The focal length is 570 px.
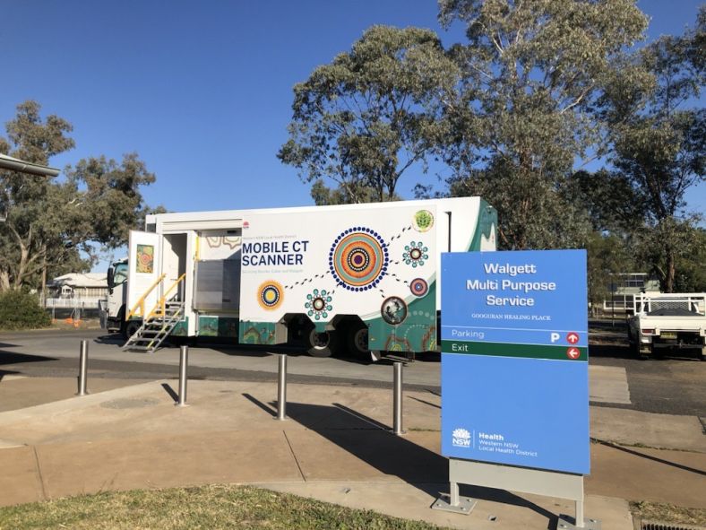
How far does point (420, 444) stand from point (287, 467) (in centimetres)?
166

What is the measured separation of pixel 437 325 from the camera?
12625mm

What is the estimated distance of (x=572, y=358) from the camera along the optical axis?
407cm

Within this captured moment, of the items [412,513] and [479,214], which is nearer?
[412,513]

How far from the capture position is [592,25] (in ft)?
70.4

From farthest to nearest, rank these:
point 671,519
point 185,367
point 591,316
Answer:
point 591,316 → point 185,367 → point 671,519

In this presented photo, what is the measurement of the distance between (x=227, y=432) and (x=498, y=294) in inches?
154

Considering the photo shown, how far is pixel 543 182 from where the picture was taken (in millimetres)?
19578

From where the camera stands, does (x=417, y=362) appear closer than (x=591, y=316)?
Yes

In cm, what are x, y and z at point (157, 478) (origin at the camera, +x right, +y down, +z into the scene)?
(-175, 191, 507)

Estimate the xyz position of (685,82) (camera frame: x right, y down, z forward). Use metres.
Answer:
(14.06, -7.72, 23.92)

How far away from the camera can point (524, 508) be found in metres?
4.40

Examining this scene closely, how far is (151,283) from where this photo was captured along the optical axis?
644 inches

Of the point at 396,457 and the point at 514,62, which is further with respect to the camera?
the point at 514,62

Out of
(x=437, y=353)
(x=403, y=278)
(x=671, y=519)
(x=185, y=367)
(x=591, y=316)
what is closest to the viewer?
(x=671, y=519)

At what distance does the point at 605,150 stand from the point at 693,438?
58.9 ft

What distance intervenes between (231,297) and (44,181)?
85.5ft

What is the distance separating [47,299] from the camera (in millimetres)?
40969

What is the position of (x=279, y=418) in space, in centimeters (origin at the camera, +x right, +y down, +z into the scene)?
(-95, 199, 736)

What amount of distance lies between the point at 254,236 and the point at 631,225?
757 inches

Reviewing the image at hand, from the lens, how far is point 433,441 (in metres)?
6.45

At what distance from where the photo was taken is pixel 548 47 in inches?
797

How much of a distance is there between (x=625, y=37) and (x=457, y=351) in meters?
21.8
